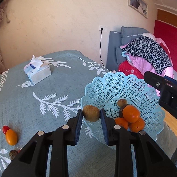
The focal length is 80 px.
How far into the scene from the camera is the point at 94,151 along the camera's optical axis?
139 mm

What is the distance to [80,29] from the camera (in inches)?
38.23

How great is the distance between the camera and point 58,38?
2.923 feet

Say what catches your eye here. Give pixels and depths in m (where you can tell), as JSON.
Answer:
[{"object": "small red cherry tomato", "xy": [5, 128]}, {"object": "oval orange kumquat-like fruit", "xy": [11, 137]}, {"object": "small brown-green round fruit", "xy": [122, 102], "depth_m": 0.201}, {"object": "mottled dark round fruit", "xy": [13, 154]}]

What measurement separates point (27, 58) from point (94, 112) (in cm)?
111.4

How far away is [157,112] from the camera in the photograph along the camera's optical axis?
0.16m

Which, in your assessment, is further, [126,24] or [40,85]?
[126,24]

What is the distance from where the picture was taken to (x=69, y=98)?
0.24 metres

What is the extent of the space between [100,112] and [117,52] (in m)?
1.42

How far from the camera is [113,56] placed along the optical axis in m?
1.40

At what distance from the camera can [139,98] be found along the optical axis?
0.732 ft

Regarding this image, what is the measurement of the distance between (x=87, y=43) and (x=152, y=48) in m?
1.01

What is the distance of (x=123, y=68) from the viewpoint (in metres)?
1.30

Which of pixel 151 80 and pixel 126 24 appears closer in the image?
pixel 151 80

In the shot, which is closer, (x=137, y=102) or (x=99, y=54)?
(x=137, y=102)

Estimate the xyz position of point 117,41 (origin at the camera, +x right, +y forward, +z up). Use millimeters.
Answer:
(514, 1272, 851)

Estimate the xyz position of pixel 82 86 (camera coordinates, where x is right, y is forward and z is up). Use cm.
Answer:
(-2.0, 28.3, 0.7)

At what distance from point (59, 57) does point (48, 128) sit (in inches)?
15.61
